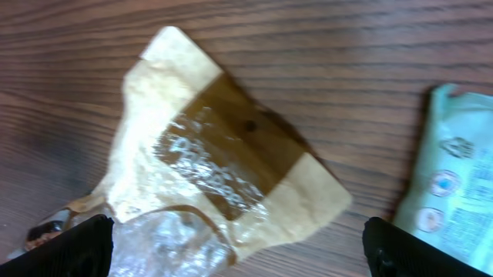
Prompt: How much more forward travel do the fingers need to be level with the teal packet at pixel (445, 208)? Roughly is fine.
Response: 0.02 m

